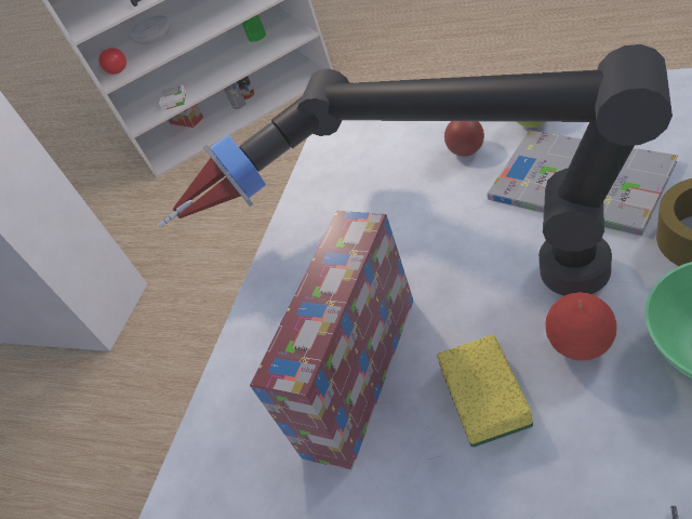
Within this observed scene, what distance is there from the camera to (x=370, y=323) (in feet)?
2.21

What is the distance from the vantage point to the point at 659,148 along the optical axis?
851 millimetres

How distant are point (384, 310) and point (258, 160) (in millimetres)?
271

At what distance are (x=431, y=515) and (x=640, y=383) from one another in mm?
244

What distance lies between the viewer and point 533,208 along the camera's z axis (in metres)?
0.83

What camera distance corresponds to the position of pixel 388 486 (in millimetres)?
646

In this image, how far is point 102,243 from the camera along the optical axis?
5.816 feet

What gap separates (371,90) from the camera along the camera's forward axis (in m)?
0.77

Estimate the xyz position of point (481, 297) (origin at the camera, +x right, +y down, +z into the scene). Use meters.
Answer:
(0.160, 0.045, 0.768)

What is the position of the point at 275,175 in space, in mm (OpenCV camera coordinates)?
(-230, -273, 2143)

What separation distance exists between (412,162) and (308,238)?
0.637ft

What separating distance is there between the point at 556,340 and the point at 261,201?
1518mm

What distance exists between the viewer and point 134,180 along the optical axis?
2.35 meters

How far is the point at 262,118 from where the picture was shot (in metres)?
2.39
